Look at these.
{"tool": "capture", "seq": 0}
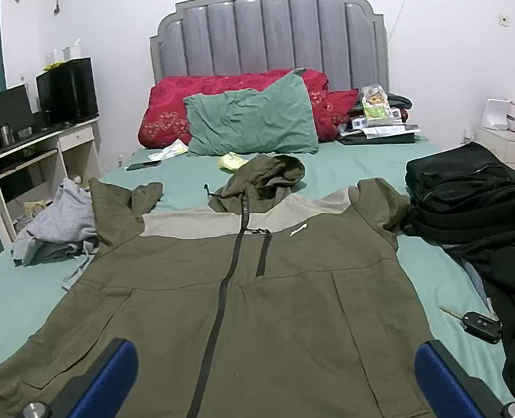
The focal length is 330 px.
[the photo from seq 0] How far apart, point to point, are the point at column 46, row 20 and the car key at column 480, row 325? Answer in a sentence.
The distance is about 3.125 m.

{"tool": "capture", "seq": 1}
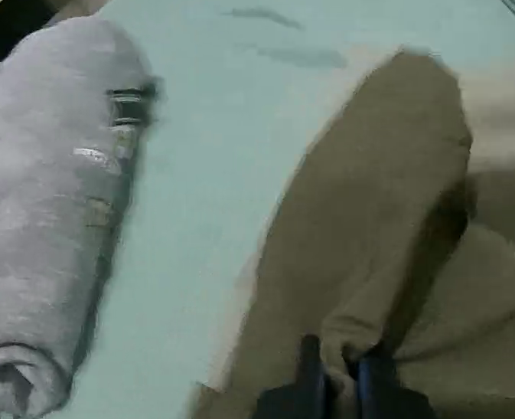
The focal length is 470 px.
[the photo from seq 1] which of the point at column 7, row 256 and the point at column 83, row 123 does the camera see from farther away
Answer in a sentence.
The point at column 83, row 123 is further away.

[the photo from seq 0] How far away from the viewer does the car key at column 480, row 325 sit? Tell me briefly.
0.369 m from the camera.

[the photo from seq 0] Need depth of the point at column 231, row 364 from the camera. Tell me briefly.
0.362 m, roughly.

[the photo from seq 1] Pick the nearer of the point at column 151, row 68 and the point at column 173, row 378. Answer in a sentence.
The point at column 173, row 378 is closer to the camera.

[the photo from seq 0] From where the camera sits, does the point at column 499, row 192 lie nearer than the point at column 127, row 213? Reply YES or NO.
YES.

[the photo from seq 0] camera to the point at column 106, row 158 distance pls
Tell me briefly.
2.364 m.

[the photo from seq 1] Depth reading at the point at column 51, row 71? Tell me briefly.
Close to 0.310 m.

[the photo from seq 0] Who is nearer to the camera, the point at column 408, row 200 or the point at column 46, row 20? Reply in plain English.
The point at column 408, row 200, by the look of it.

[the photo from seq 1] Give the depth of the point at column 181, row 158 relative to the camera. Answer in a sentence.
It's about 0.349 m away.

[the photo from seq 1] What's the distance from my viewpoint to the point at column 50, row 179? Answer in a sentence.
It's roughly 0.258 m from the lens.

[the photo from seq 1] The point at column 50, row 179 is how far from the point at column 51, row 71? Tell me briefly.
~0.101 m

